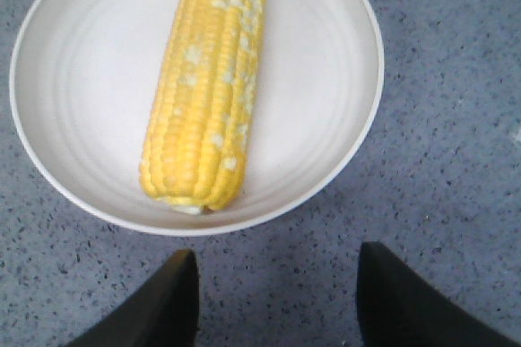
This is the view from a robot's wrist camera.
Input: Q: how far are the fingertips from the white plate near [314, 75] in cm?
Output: 15.4 cm
